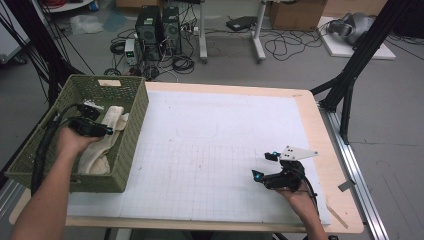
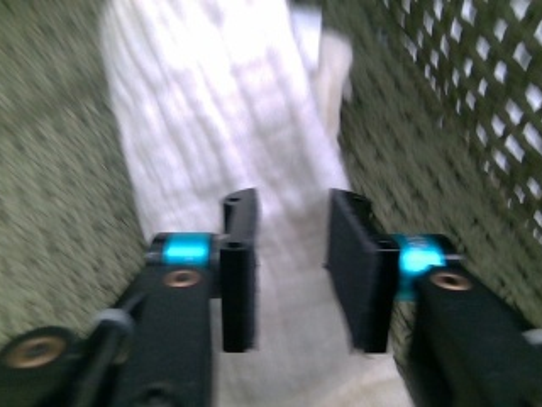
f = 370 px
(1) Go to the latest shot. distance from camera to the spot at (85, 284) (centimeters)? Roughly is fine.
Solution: 15 cm
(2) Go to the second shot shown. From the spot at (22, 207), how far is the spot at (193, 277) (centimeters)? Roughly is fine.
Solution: 12 cm
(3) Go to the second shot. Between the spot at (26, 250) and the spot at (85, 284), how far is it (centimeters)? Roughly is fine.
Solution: 3 cm
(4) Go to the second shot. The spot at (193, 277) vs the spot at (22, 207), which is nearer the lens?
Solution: the spot at (193, 277)
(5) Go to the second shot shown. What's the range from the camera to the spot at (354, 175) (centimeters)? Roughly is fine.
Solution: 15 cm
